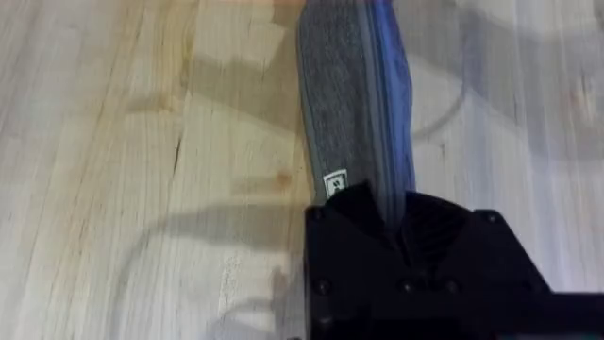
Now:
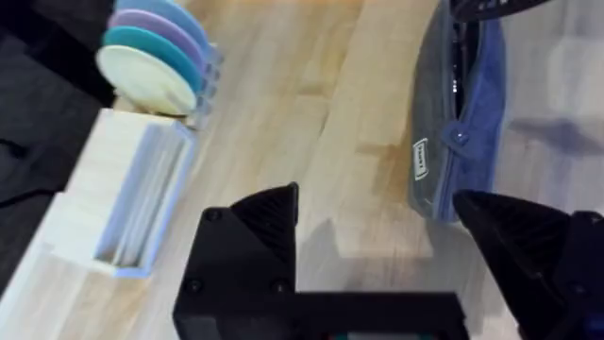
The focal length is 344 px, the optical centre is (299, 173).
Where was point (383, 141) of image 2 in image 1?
[269, 170]
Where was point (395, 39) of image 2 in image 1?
[259, 17]
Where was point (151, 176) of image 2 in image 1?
out of view
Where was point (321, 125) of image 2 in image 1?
[172, 158]
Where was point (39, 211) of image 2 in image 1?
out of view
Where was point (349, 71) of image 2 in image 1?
[201, 69]
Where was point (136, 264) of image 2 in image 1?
out of view
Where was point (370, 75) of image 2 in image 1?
[233, 73]
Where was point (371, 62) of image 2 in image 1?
[231, 54]
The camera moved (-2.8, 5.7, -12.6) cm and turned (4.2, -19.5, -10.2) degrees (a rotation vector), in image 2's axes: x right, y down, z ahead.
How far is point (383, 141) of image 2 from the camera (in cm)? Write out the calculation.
In image 1: (269, 170)
Lens distortion: small
Without the rotation = (269, 170) rotated by (-4.2, 19.5, 10.2) degrees = (386, 201)
Parallax in y = 201 - 141 = 60 px
Pixels from centre = 201 - 173 = 28 px
Depth = (focal length · move down - pixels from centre · move ahead) / parallax = (344 · 5.7 - 28 · (-12.6)) / 60 = (1960.8 - (-352.8)) / 60 = 2313.6 / 60 = 38.6 cm
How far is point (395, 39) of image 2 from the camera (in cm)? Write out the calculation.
In image 1: (259, 17)
Lens distortion: small
Without the rotation = (259, 17) rotated by (-4.2, 19.5, 10.2) degrees = (403, 48)
Parallax in y = 48 - 39 = 9 px, too small to triangulate
Estimated depth ≈ 42.5 cm
